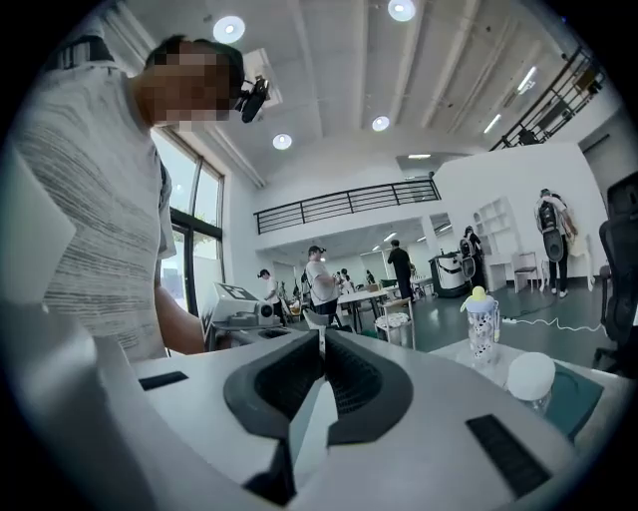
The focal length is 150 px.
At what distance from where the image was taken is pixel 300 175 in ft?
14.468

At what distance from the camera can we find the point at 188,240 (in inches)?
88.79

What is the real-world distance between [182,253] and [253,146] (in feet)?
12.336

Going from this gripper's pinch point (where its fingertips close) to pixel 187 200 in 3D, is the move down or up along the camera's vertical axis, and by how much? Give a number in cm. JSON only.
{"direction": "up", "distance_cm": 121.6}

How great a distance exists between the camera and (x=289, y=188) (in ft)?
14.457

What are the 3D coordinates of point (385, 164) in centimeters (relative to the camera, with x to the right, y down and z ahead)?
(198.7, -292.6, 411.5)

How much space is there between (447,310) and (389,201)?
316.8 centimetres

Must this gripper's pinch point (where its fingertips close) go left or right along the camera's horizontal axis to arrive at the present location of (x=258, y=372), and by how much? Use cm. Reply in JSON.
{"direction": "left", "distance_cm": 2.0}

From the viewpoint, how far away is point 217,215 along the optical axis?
3258 millimetres

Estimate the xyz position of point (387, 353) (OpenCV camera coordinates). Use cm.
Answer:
(3.4, 5.1, 6.7)

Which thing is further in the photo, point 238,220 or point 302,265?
point 302,265

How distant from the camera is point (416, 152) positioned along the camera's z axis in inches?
157.83

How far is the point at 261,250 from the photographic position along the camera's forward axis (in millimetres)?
4313

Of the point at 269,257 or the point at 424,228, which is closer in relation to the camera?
the point at 424,228

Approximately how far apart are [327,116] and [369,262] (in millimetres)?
4932

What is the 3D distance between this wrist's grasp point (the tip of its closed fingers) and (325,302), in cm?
193.4

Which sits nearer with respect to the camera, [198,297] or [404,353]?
[404,353]

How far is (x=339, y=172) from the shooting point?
13.960ft

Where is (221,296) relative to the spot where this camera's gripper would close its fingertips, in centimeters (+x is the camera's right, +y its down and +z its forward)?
(-11.7, -0.3, 5.5)

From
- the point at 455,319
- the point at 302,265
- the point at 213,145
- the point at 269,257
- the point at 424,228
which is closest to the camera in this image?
the point at 455,319

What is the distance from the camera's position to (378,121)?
3.133 meters

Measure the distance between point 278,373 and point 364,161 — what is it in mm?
5332

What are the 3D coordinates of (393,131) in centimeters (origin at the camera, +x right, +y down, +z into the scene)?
(250.7, -444.5, 411.3)

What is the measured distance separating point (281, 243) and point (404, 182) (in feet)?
13.543

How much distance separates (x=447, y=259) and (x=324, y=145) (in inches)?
197.37

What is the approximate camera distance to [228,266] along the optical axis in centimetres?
312.2

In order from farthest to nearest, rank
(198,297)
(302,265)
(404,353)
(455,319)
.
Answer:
1. (302,265)
2. (198,297)
3. (455,319)
4. (404,353)
